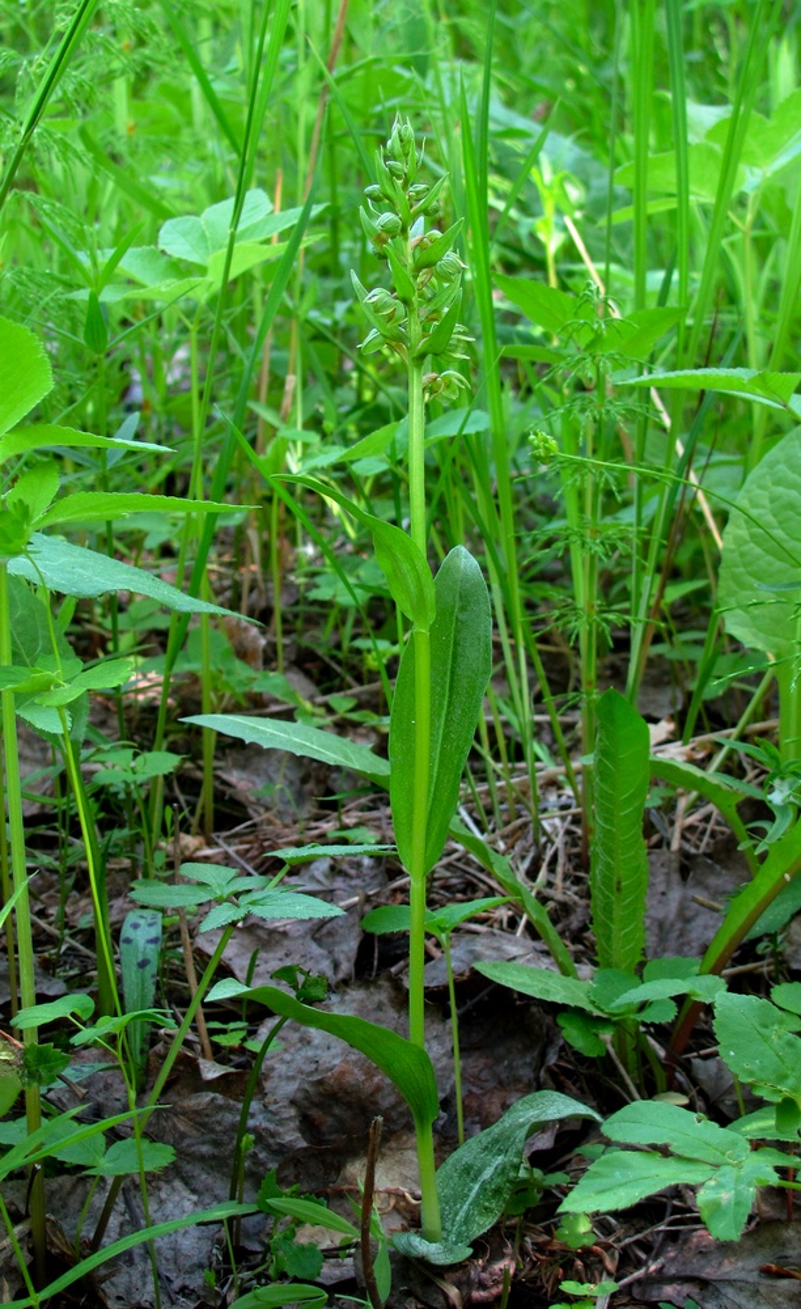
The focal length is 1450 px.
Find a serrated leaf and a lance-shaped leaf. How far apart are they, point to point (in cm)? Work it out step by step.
Serrated leaf: at (619, 834), depth: about 40.1 cm
Lance-shaped leaf: at (446, 703), depth: about 36.8 cm
Offset across the image: about 6.1 cm
Depth offset = 40.1 - 36.8 = 3.3 cm
Distance = sqrt(offset across the image^2 + depth offset^2) = sqrt(6.1^2 + 3.3^2) = 6.9 cm
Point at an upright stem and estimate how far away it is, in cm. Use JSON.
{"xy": [419, 687], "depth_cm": 34.4}
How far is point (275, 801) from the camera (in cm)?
52.0
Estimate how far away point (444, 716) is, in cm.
36.7
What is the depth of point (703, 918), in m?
0.462
